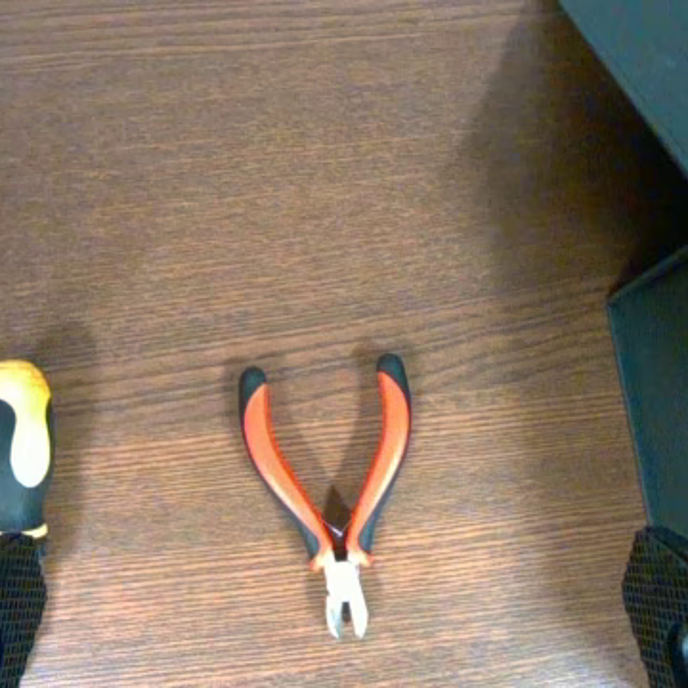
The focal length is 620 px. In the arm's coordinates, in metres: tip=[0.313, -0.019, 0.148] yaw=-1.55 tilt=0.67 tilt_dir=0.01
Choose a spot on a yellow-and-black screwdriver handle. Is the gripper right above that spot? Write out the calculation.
Yellow-and-black screwdriver handle: pixel (12, 446)
Spot straight below the gripper: (332, 513)
Gap right in the picture ≈ -0.116 m
Gap up in the picture ≈ 0.023 m
Picture right, in the arm's axes = (cos(yaw), sin(yaw)) = (cos(-1.55), sin(-1.55)) = (0.021, -1.000)
Picture up, in the arm's axes = (-sin(yaw), cos(yaw)) = (1.000, 0.021)
Move = gap right · picture right + gap up · picture up = -0.116 · (0.021, -1.000) + 0.023 · (1.000, 0.021) = (0.021, 0.116) m
Goal = tip + move = (0.313, -0.019) + (0.021, 0.116) = (0.334, 0.097) m
Length of the move = √(0.021² + 0.116²) = 0.118 m
Lined up (within 0.02 m)? 0.118 ≥ 0.02, so no
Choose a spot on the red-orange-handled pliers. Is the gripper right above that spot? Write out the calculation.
Red-orange-handled pliers: pixel (339, 551)
Spot straight below the gripper: (332, 513)
Gap right in the picture ≈ 0.002 m
Gap up in the picture ≈ -0.014 m
Picture right, in the arm's axes = (cos(yaw), sin(yaw)) = (cos(-1.55), sin(-1.55)) = (0.021, -1.000)
Picture up, in the arm's axes = (-sin(yaw), cos(yaw)) = (1.000, 0.021)
Move = gap right · picture right + gap up · picture up = 0.002 · (0.021, -1.000) + (-0.014) · (1.000, 0.021) = (-0.014, -0.002) m
Goal = tip + move = (0.313, -0.019) + (-0.014, -0.002) = (0.299, -0.021) m
Length of the move = √((-0.014)² + (-0.002)²) = 0.014 m
Lined up (within 0.02 m)? 0.014 < 0.02, so yes
